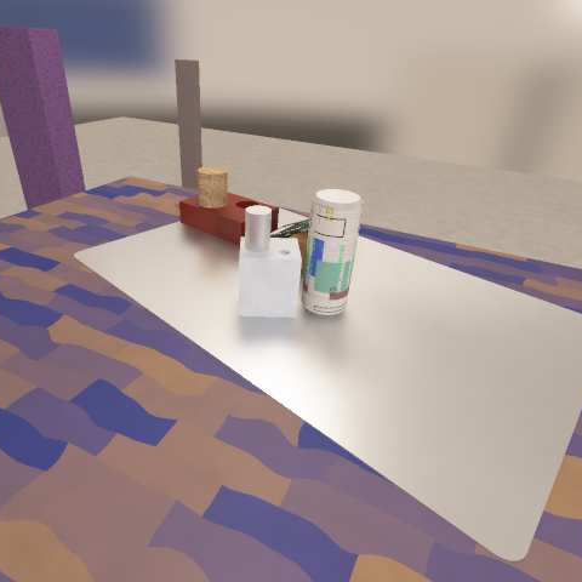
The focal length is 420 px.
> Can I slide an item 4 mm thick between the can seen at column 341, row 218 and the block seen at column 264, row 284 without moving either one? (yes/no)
yes
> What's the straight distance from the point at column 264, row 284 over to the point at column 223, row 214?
228 mm
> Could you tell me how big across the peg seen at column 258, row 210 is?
27 mm
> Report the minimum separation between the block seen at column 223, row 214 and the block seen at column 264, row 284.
133 mm
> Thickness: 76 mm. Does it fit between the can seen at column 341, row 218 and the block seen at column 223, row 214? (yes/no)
yes
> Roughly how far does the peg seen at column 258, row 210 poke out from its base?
42 mm
